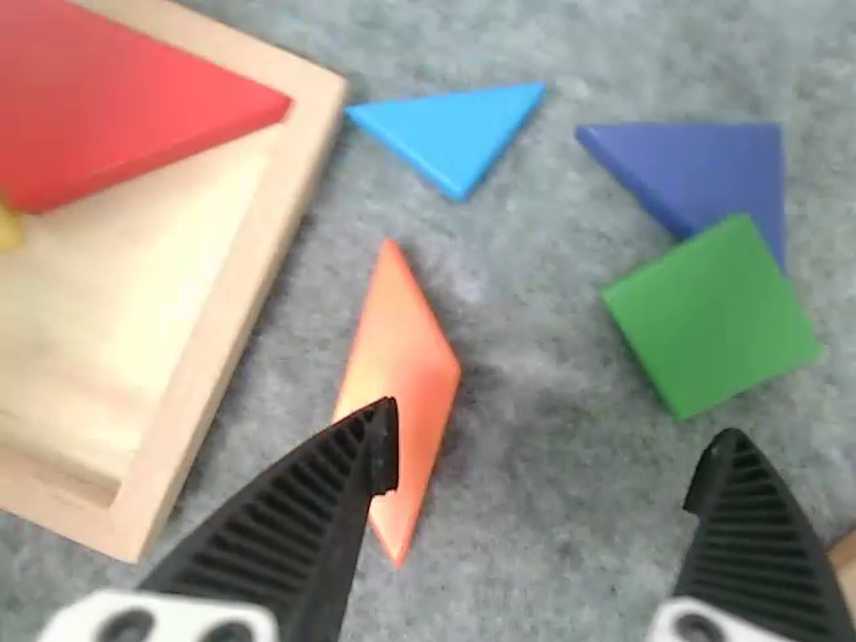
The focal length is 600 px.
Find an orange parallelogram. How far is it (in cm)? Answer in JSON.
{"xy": [403, 360], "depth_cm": 13.9}
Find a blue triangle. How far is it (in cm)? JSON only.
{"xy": [452, 134], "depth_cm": 14.3}
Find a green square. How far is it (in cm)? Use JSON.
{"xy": [712, 320], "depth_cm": 13.8}
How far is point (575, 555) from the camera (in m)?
0.148
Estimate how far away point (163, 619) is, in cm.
7.0
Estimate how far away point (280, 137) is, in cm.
14.1
